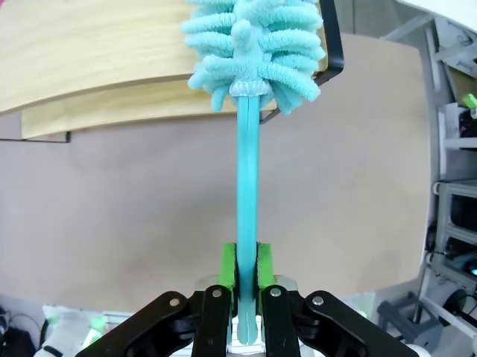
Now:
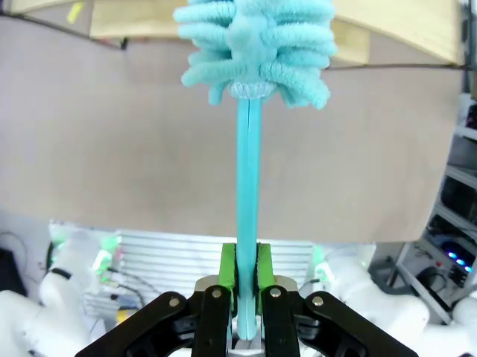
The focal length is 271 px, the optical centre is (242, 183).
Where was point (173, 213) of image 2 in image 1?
[138, 292]
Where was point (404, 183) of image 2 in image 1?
[382, 222]
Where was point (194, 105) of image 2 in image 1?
[136, 188]
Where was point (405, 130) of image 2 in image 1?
[369, 166]
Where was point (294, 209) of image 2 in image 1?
hidden
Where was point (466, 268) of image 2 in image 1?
out of view
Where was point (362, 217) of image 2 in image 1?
[341, 270]
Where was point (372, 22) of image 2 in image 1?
hidden
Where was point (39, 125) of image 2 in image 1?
[14, 216]
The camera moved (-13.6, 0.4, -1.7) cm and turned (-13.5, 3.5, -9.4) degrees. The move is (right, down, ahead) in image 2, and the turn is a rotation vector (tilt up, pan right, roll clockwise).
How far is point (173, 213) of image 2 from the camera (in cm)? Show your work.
Same point in image 1: (138, 292)
Lens distortion: too large to triangulate
Depth by eye ~ 56.7 cm
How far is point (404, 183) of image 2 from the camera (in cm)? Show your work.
Same point in image 1: (382, 222)
Lens distortion: too large to triangulate
Depth by eye ~ 60.8 cm
